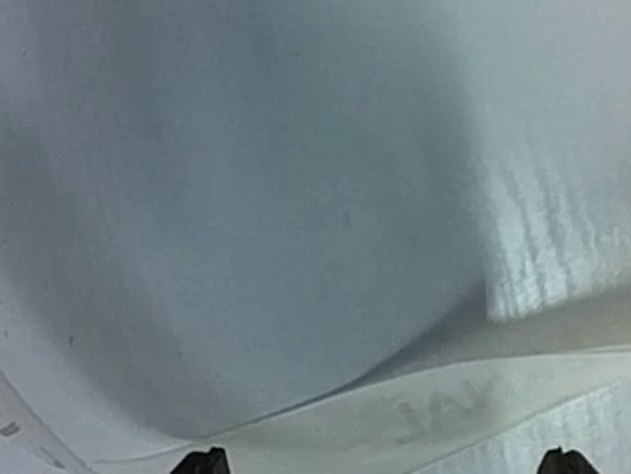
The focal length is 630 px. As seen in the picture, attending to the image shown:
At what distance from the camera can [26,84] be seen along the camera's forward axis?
12.0 cm

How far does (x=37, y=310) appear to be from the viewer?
13.1 cm

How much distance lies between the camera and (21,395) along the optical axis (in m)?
0.14

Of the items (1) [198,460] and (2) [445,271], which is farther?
(2) [445,271]

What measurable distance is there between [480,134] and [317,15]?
0.04m

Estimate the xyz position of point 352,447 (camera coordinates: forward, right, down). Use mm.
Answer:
(131, 7, 45)

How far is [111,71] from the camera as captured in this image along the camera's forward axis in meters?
0.12

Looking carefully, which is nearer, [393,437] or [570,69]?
[570,69]

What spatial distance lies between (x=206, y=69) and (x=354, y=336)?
0.06m

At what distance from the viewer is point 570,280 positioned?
0.12m

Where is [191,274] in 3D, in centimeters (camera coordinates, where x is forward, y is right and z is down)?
(12.5, -2.5, 0.8)

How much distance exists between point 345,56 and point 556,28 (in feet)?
0.13

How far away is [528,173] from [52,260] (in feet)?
0.33

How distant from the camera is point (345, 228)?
4.72 inches

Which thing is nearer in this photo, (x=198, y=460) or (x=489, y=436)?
(x=198, y=460)

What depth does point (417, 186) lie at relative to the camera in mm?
117

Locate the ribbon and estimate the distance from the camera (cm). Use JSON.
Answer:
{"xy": [445, 404], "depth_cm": 12.7}

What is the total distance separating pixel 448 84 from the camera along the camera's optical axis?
4.40 inches
